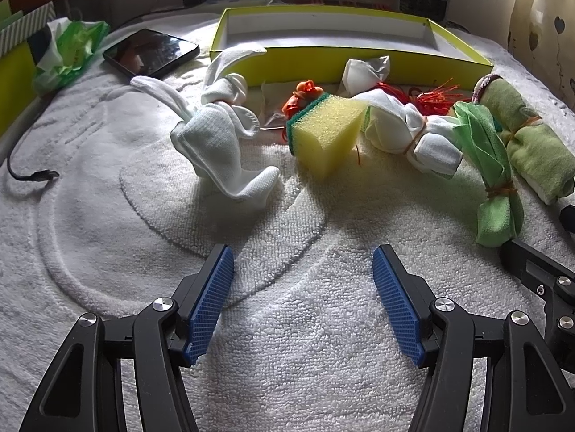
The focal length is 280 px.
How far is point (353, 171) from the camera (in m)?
0.158
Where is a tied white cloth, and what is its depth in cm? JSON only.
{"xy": [207, 134], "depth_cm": 13.2}
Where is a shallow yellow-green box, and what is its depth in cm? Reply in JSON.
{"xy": [338, 35], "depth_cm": 29.9}
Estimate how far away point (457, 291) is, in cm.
10.8
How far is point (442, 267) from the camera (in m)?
0.117
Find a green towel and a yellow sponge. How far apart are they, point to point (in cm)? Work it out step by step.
Green towel: at (499, 215), depth ≈ 11.8 cm
Yellow sponge: at (321, 132), depth ≈ 13.5 cm
Offset across the image ≈ 10.5 cm
Depth offset = 13.5 - 11.8 = 1.7 cm
Straight-line distance = sqrt(offset across the image^2 + depth offset^2) = sqrt(10.5^2 + 1.7^2) = 10.6 cm
